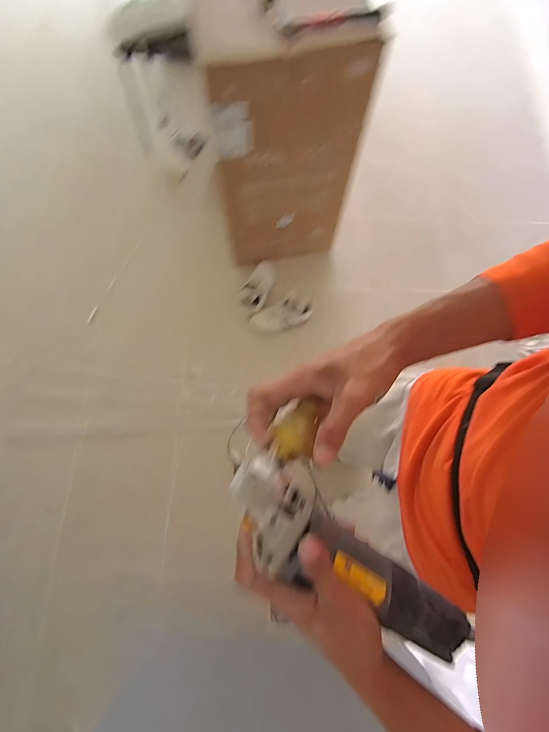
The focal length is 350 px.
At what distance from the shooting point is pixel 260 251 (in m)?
1.675

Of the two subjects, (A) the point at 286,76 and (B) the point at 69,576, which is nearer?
(A) the point at 286,76

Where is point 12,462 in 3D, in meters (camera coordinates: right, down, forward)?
(-1.114, 0.411, 1.489)

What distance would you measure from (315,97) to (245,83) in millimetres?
221

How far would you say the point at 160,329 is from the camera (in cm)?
171.2

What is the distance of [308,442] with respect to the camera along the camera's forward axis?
0.319 m

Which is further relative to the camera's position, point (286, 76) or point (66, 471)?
point (66, 471)

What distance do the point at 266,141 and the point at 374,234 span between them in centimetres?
108.4

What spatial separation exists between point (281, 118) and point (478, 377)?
102.4 centimetres

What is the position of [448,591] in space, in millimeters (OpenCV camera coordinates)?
(219, 284, 441)

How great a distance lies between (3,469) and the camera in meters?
1.476

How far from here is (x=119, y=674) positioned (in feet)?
4.476

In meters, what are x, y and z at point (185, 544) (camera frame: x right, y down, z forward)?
(-0.348, 0.699, 1.374)

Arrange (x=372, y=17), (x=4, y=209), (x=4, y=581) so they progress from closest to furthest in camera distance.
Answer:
(x=372, y=17)
(x=4, y=581)
(x=4, y=209)

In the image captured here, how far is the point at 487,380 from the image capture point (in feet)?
1.470

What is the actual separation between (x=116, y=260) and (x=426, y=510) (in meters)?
1.765

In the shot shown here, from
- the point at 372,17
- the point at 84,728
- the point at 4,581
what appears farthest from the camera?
the point at 4,581

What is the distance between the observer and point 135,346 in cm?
167.9

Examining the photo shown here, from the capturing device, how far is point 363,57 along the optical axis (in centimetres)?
92.7

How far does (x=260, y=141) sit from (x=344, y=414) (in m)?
1.151

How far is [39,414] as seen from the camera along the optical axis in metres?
1.531

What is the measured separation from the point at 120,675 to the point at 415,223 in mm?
2542
